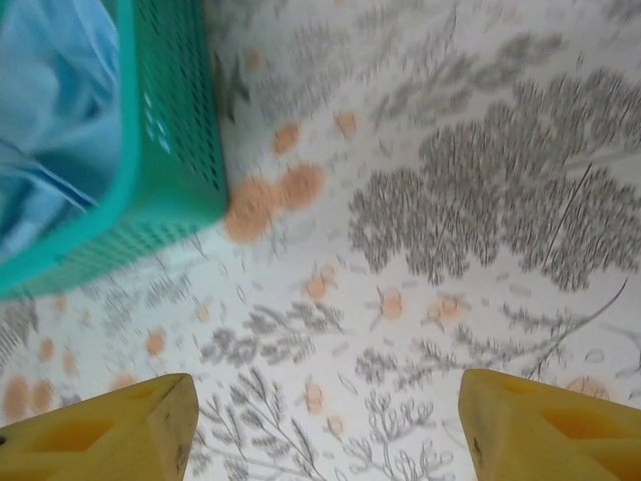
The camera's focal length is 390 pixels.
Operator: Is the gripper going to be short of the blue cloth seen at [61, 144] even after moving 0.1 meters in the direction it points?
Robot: yes
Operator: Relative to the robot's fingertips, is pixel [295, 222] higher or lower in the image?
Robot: higher
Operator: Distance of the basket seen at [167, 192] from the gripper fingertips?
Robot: ~15.0 centimeters
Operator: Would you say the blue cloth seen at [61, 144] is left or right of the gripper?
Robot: left
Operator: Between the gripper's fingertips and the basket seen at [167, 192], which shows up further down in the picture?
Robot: the gripper's fingertips
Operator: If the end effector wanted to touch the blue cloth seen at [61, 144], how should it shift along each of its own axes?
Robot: 16.3 centimeters to the left, then 2.4 centimeters up, then 17.5 centimeters forward
